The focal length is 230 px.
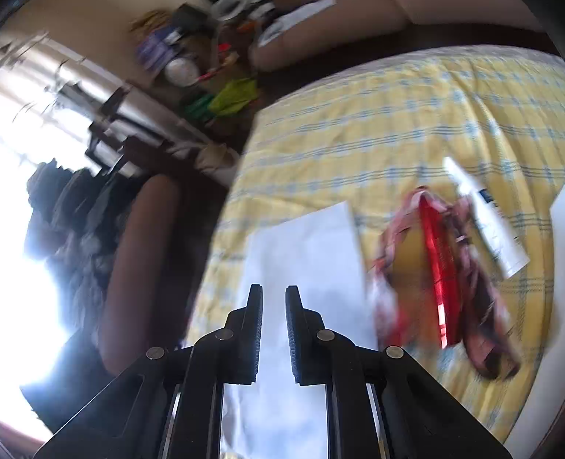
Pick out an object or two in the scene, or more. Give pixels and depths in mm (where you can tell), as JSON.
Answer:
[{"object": "shiny red bar", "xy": [436, 259], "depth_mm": 120}, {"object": "white sheet", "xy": [307, 267], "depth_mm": 193}, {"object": "seated person", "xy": [94, 223], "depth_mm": 590}, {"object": "white tube", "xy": [487, 223]}]

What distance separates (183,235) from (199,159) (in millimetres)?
427

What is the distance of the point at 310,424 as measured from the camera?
13.0 cm

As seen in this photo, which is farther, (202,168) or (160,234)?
(202,168)

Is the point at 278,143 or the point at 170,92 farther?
the point at 170,92

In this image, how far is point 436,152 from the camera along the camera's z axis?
154mm

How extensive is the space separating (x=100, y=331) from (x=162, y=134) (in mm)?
1159

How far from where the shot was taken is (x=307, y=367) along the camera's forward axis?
0.217ft

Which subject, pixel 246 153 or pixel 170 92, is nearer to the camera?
pixel 246 153

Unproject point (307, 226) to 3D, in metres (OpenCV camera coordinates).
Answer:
(0.023, -0.003, 0.210)

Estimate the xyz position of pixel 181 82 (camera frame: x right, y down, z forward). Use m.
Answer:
(-0.660, -0.995, 1.169)

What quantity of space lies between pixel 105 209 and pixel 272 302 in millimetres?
751

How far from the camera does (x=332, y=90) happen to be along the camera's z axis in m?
0.274

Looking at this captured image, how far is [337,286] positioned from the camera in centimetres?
17.2

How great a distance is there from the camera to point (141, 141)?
0.597m

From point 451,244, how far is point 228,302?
0.221 m

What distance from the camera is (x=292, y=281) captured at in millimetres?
197

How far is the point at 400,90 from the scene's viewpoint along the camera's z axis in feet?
0.656
